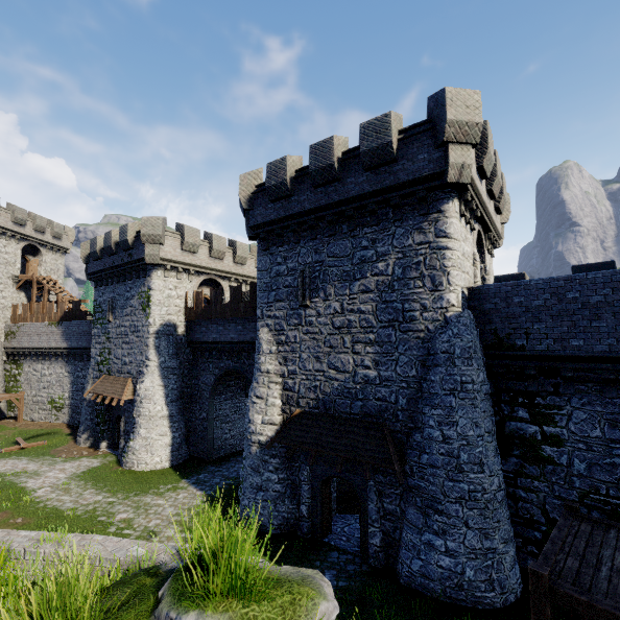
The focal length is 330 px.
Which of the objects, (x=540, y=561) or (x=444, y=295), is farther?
(x=444, y=295)

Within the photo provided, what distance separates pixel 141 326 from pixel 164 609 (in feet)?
76.2

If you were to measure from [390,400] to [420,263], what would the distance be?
5.31m

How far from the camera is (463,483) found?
10.5m

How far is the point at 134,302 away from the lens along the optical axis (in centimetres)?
2480

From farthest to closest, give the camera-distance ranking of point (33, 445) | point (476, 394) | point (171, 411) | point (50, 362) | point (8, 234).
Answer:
point (8, 234) > point (50, 362) > point (33, 445) > point (171, 411) > point (476, 394)

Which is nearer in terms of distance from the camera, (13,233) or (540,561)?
(540,561)

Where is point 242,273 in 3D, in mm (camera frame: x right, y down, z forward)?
(-5998, -3215, 29731)

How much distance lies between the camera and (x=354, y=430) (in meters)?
13.2

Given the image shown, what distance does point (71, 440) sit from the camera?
91.9 feet

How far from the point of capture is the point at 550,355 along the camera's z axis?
11.0m

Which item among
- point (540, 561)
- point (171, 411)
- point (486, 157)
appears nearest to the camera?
point (540, 561)

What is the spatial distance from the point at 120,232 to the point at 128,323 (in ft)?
22.2

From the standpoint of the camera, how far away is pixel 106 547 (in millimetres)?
5732

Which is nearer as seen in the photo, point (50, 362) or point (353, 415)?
point (353, 415)

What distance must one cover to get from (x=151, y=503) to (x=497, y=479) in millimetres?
16439

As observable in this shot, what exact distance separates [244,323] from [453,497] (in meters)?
15.1

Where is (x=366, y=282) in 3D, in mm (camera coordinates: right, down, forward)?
(2342, -1141, 13780)

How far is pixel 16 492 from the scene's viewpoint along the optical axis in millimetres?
18489

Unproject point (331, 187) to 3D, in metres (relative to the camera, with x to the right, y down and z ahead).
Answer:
(0.93, -5.33, 14.55)

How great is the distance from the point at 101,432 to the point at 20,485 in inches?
258

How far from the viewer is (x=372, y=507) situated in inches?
502

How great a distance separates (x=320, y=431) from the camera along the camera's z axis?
13920 millimetres
